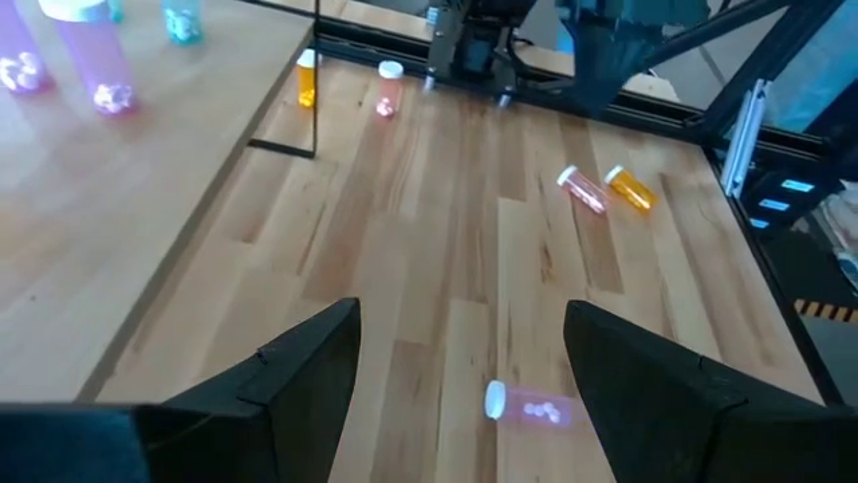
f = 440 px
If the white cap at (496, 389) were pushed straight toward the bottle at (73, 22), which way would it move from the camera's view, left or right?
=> Left
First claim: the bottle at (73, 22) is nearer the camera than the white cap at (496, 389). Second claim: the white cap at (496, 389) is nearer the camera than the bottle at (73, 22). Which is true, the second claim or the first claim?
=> The first claim
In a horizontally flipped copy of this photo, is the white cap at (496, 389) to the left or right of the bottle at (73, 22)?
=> Left
